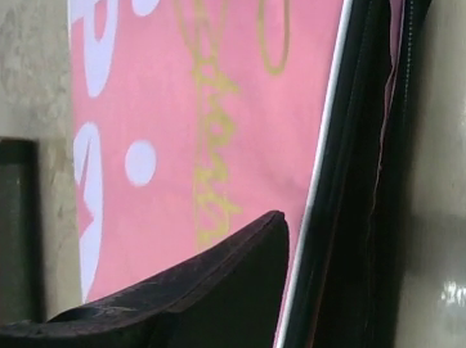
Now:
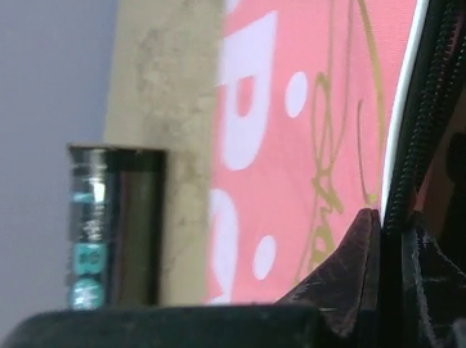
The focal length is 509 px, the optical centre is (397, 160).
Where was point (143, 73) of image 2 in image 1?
[5, 61]
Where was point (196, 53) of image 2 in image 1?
[54, 28]
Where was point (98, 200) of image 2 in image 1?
out of view
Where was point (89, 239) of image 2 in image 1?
out of view
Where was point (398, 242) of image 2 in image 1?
on the gripper
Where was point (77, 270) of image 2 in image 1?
out of view
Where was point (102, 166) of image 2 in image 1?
out of view
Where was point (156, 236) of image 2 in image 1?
[35, 234]
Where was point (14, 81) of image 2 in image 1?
out of view
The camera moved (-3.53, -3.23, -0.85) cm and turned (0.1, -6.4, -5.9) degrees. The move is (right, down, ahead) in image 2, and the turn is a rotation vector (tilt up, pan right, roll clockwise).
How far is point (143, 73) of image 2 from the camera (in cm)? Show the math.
In image 1: (5, 61)
Lens distortion: too large to triangulate
Depth by eye ≈ 44.3 cm
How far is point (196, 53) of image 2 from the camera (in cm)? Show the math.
In image 1: (54, 28)
Lens distortion: too large to triangulate
Depth by eye ≈ 37.5 cm
